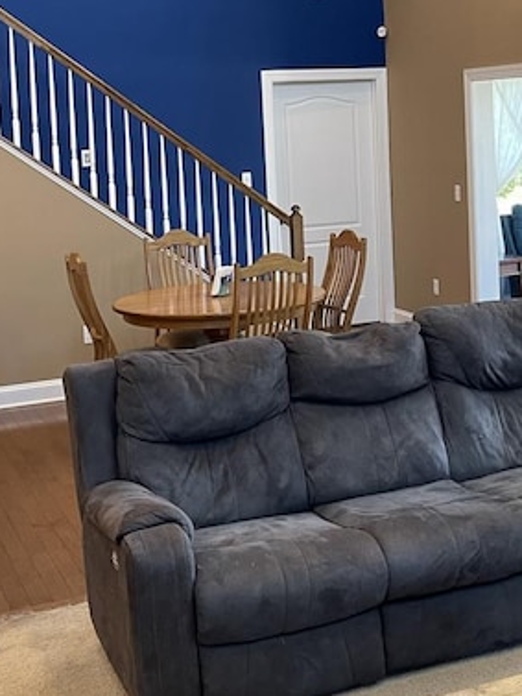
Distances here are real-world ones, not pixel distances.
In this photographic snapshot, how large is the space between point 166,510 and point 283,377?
2.54 feet

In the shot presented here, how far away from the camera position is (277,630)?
3508 millimetres

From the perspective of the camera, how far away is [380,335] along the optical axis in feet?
14.3

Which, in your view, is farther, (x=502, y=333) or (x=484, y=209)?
(x=484, y=209)

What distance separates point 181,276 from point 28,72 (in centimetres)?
184

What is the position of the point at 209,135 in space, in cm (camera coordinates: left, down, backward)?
(40, -161, -882)

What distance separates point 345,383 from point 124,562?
114 centimetres

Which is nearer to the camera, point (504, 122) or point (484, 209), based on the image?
point (484, 209)

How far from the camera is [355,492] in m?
4.18

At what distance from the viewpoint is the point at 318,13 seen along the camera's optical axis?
8956mm

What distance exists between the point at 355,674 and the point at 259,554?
0.47 m

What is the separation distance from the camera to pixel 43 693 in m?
3.82

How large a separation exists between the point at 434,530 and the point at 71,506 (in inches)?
93.6

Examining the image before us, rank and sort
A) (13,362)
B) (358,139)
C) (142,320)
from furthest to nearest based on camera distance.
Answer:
(358,139) > (13,362) > (142,320)

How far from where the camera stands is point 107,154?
319 inches

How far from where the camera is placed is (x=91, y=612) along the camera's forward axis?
413 centimetres

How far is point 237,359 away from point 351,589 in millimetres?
957

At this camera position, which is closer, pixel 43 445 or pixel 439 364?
pixel 439 364

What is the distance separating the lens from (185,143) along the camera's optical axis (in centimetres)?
802

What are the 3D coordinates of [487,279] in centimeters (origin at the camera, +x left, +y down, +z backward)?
(-162, -48, -826)

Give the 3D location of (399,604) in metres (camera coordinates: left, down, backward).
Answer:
(-0.43, 0.77, -3.65)

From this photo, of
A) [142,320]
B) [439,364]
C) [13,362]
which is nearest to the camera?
[439,364]

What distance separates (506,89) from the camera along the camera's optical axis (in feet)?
32.7
